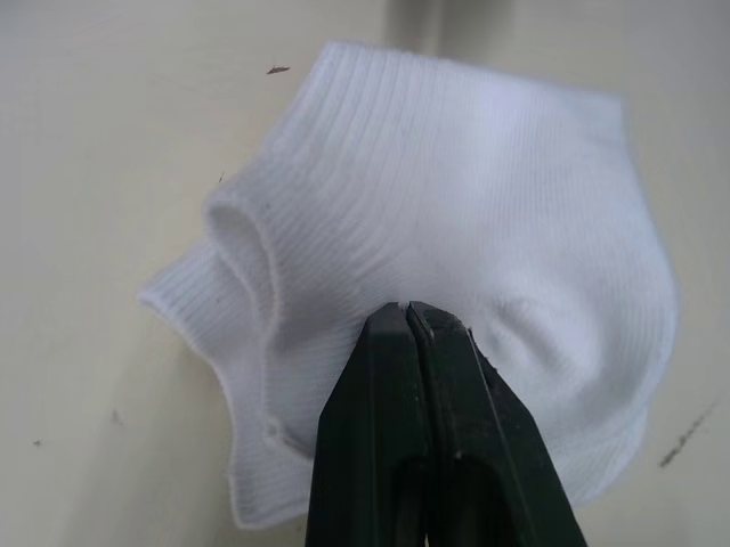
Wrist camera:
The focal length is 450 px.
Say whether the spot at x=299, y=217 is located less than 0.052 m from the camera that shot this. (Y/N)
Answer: N.
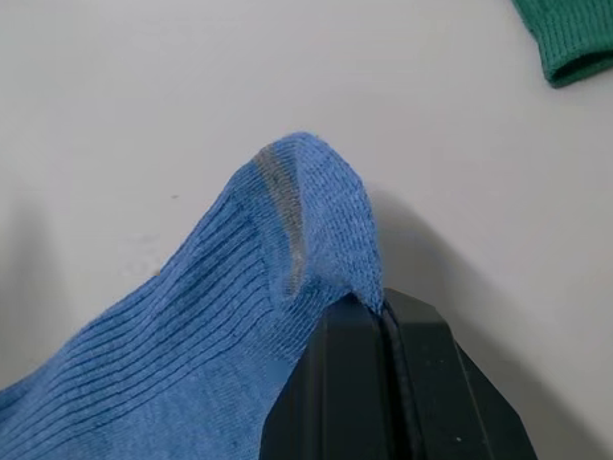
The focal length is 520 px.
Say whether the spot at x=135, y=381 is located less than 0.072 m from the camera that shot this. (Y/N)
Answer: N.
